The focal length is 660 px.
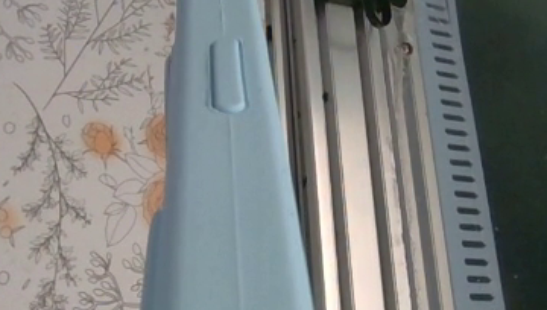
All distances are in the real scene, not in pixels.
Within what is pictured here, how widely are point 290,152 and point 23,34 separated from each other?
171 millimetres

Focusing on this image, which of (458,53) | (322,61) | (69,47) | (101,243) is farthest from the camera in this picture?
(458,53)

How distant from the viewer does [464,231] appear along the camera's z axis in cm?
43.4

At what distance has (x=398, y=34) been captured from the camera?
1.532 feet

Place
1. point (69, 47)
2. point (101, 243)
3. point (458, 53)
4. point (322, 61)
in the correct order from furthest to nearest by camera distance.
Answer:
point (458, 53)
point (322, 61)
point (69, 47)
point (101, 243)

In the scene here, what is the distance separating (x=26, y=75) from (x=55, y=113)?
2.6cm

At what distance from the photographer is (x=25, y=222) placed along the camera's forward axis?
1.061 feet

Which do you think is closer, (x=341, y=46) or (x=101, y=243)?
(x=101, y=243)

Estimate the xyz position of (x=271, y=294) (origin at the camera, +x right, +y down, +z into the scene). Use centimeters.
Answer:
(0.0, 1.5, 7.0)

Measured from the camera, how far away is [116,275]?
0.33 metres

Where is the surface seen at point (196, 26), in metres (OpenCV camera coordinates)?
(-0.012, -0.020, 0.101)

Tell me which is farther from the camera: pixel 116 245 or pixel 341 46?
pixel 341 46

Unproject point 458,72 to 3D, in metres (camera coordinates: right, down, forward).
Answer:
(0.129, -0.059, 0.480)

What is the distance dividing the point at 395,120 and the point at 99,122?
0.634 ft

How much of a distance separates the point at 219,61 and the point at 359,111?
1.128 feet

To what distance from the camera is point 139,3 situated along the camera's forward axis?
39.4 cm

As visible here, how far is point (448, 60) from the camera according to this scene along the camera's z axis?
0.48m

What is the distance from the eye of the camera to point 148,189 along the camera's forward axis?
14.07 inches

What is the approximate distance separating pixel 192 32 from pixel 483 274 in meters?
0.37

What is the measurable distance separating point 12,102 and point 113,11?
8.4 centimetres

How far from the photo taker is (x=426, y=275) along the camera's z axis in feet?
1.35

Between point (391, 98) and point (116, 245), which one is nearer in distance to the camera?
point (116, 245)

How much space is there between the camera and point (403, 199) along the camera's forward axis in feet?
1.39
